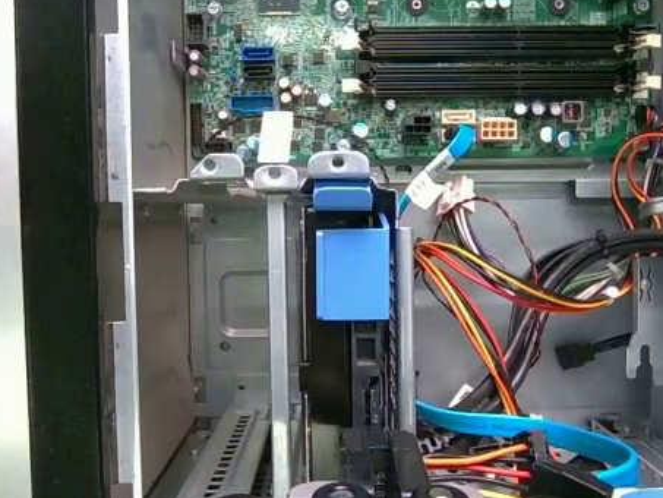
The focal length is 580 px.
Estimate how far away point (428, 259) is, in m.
0.277
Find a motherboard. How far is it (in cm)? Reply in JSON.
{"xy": [390, 9], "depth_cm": 30.4}
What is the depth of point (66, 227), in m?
0.149
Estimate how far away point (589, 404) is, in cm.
32.8
